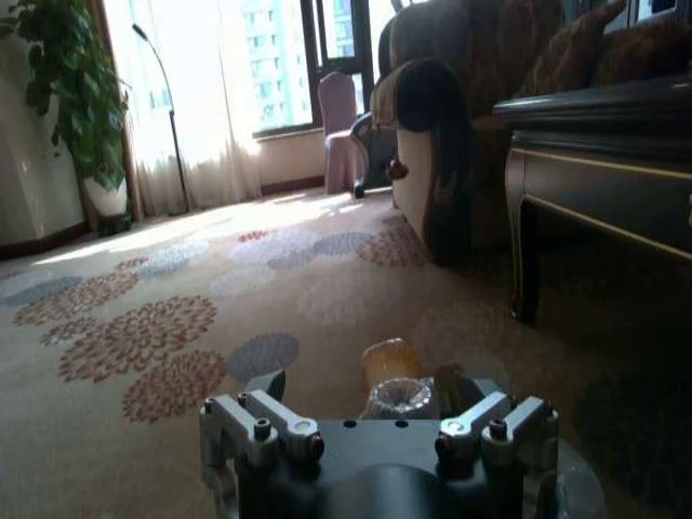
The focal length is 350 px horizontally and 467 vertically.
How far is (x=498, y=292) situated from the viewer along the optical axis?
1.314 m

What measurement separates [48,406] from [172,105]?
10.174 feet

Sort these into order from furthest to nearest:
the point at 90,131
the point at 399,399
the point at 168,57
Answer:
1. the point at 168,57
2. the point at 90,131
3. the point at 399,399

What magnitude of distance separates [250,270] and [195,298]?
319 millimetres

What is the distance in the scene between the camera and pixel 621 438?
2.337 feet

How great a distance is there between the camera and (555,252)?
155.7 cm

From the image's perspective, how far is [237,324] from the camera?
137.5 centimetres

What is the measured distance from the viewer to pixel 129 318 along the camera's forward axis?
1573mm

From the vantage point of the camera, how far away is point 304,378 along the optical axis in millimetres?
1029

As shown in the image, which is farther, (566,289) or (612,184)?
(566,289)

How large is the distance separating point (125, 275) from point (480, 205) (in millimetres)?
2040

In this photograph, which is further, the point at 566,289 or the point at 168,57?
the point at 168,57

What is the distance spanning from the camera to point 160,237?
113.42 inches

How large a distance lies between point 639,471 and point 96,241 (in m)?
3.698

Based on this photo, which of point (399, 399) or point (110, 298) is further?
point (110, 298)

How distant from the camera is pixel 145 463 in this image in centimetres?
83.0

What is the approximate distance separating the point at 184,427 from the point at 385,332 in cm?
63.4

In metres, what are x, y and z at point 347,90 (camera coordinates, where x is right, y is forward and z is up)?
(-0.029, 3.801, 1.431)

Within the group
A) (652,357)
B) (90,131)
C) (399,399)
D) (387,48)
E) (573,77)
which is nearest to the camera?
(399,399)

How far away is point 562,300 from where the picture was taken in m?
1.201

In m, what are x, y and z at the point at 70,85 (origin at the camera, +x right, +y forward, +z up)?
(-2.342, 2.918, 1.133)

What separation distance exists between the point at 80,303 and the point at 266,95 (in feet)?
8.775

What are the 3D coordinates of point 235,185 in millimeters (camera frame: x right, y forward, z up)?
(-1257, 3827, 662)
